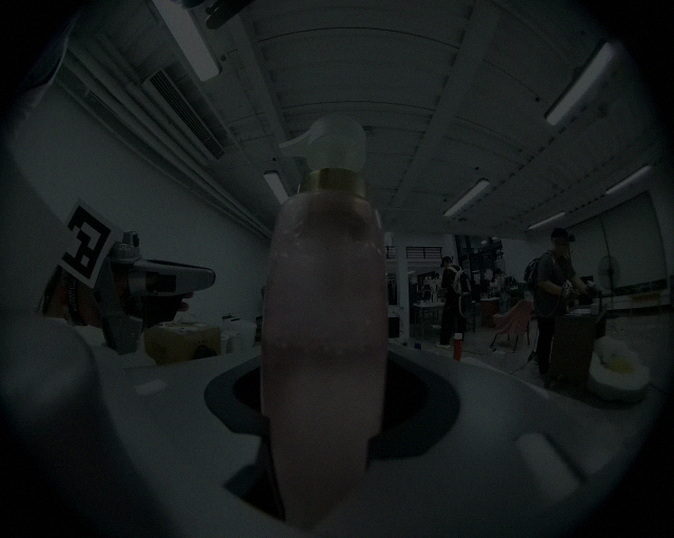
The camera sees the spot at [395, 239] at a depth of 3.57 metres.
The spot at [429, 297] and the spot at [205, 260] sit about 4.69 metres from each other.
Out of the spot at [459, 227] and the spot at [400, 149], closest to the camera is the spot at [400, 149].
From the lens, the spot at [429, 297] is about 3.58 metres away.
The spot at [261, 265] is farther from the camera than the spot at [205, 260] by 1.83 metres.
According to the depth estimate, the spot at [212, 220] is 2.26 metres from the camera.
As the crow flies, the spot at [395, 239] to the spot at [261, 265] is 3.42 metres.
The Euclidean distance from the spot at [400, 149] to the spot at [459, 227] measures 3.12 metres.
